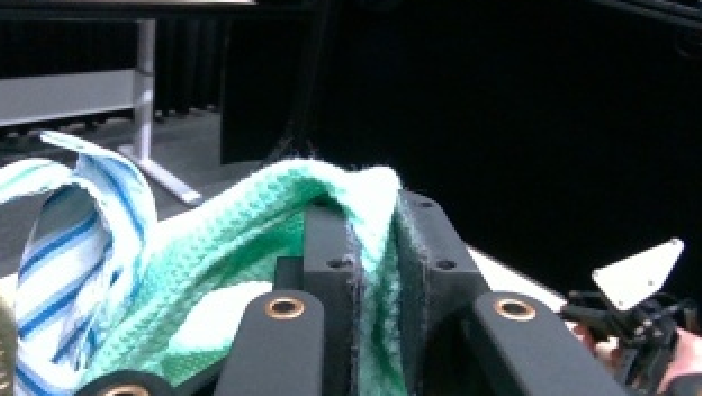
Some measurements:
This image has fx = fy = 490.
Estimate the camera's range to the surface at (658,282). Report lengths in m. Looks like 0.45 metres.
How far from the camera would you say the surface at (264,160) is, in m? 1.85 metres.
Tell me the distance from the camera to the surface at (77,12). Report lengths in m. It's roughly 1.11 metres from the lens.
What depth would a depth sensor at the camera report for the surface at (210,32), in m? The surface at (210,32) sits about 2.40 metres away.
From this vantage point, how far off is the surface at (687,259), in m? 1.23 metres from the camera.
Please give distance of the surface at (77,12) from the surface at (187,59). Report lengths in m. Looks like 1.30 metres.
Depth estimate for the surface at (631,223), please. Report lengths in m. Close to 1.29 metres.
